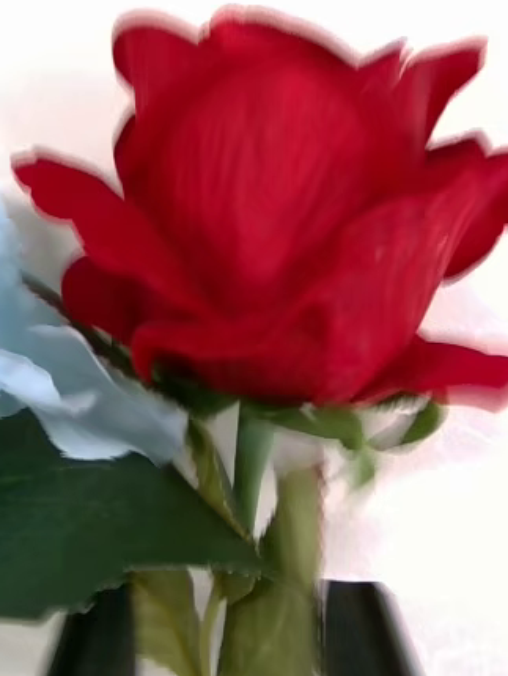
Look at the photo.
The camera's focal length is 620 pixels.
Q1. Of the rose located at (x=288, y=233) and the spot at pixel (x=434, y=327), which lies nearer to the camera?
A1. the rose located at (x=288, y=233)

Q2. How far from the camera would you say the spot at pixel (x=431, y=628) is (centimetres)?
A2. around 15.2 cm

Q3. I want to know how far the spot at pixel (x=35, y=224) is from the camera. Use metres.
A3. around 0.146 m

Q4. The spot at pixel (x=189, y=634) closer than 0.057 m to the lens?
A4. no

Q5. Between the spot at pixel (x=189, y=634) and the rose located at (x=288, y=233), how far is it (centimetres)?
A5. around 7.8 cm

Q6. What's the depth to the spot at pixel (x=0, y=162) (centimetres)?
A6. around 14.6 cm

